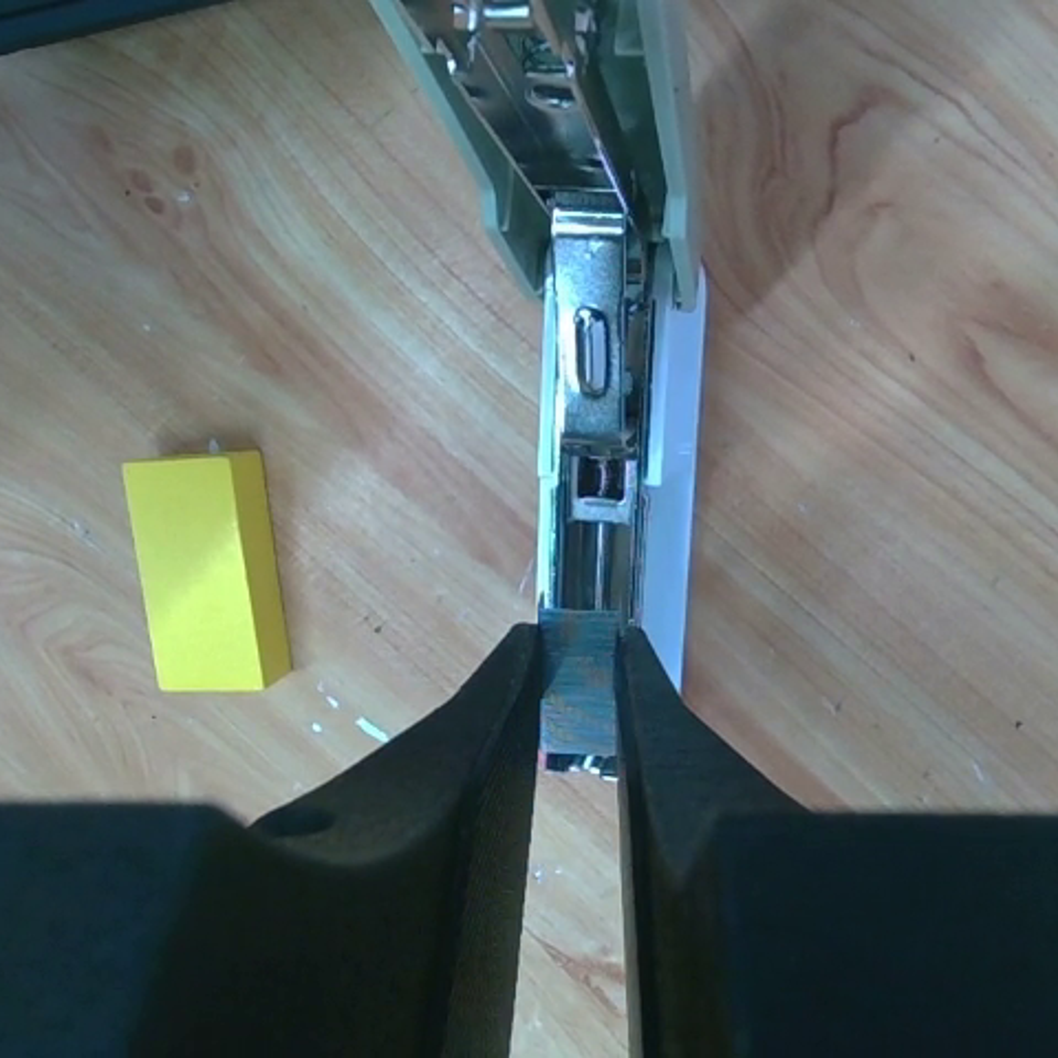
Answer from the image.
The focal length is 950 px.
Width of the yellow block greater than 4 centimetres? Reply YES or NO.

NO

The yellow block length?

I'd guess 5.0 centimetres.

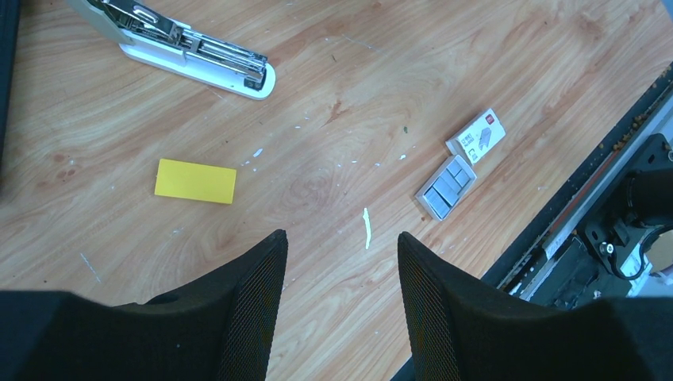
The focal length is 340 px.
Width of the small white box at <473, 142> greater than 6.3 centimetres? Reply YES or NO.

NO

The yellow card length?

I'd guess 4.9 centimetres.

